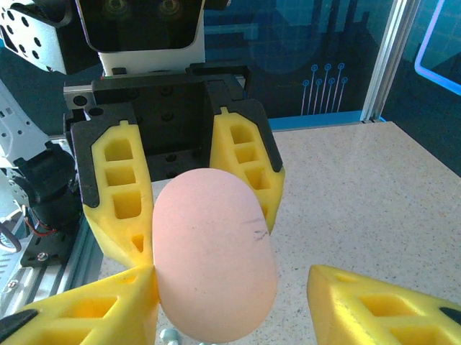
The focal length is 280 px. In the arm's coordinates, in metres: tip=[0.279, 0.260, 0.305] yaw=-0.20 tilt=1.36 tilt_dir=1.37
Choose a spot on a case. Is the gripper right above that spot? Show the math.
Case: at (212, 259)
Where the gripper would land: (235, 279)
Gap right in the picture ≈ -0.007 m
Gap up in the picture ≈ 0.002 m
Picture right, in the arm's axes = (cos(yaw), sin(yaw)) = (cos(-0.20), sin(-0.20)) = (0.980, -0.199)
Picture up, in the arm's axes = (-sin(yaw), cos(yaw)) = (0.199, 0.980)
Move = gap right × picture right + gap up × picture up = -0.007 × (0.980, -0.199) + 0.002 × (0.199, 0.980) = (-0.006, 0.003) m
Target = tip + move = (0.279, 0.260) + (-0.006, 0.003) = (0.273, 0.263) m
Length of the move = √((-0.006)² + 0.003²) = 0.007 m
Lined up (within 0.02 m)? 0.007 < 0.02, so yes
